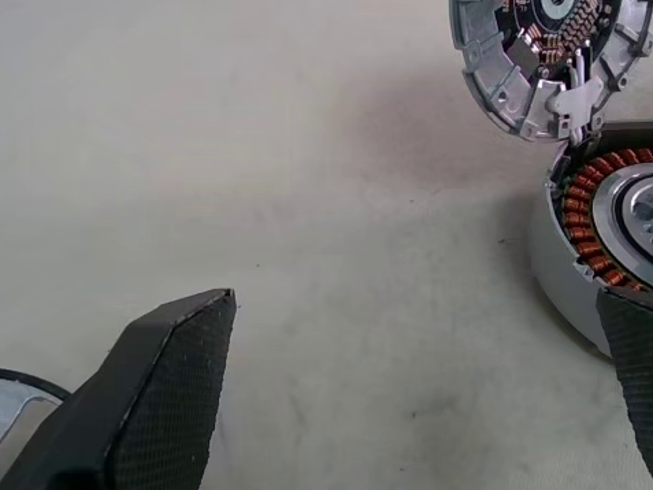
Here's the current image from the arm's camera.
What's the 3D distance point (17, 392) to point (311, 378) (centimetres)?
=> 7.6 centimetres.
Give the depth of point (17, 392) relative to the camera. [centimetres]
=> 13.4 centimetres.
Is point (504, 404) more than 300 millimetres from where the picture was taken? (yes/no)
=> No.
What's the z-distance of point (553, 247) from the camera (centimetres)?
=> 16.6 centimetres.
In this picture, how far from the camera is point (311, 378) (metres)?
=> 0.161 metres.
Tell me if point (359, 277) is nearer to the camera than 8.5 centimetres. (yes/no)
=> No.
